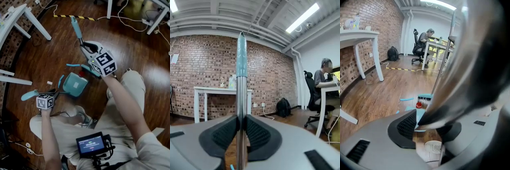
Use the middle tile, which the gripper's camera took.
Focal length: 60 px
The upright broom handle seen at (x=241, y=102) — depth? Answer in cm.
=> The upright broom handle seen at (x=241, y=102) sits about 10.5 cm away.
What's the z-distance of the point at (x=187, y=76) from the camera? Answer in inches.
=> Looks like 33.8 in.
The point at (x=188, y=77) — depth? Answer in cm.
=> Looks like 87.4 cm.
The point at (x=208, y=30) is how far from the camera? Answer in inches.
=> Roughly 45.4 in from the viewpoint.
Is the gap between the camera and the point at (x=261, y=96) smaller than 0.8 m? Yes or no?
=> No
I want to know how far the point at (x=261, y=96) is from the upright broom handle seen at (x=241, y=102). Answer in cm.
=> Looks like 161.7 cm.
